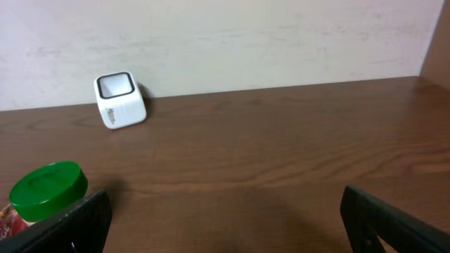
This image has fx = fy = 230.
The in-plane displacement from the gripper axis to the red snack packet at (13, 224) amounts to 0.252 metres to the left and 0.149 metres down.
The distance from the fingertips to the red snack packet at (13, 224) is 0.318 metres.
